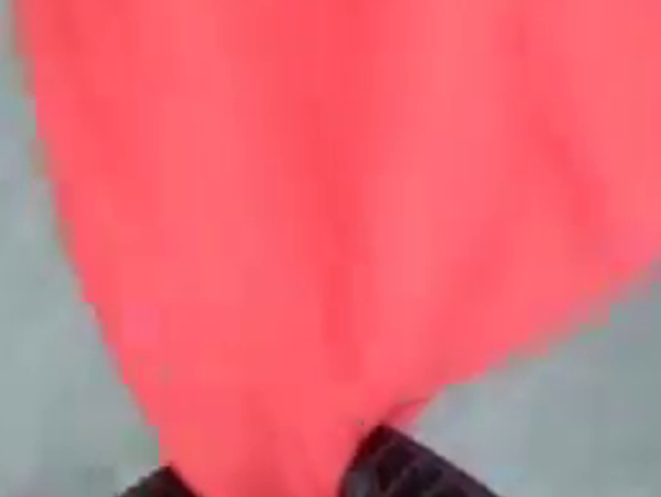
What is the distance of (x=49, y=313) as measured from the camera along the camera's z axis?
0.720 ft

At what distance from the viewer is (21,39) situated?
199mm

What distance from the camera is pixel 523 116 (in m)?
0.18

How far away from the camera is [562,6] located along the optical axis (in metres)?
0.18

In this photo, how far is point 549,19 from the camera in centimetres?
18.2

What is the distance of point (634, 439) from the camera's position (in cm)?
23.0

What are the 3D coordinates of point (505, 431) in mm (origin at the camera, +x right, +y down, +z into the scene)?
(35, 37, 229)

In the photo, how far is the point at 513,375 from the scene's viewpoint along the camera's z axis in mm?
224

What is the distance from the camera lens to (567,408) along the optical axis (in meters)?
0.23

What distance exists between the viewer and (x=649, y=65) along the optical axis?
185 millimetres
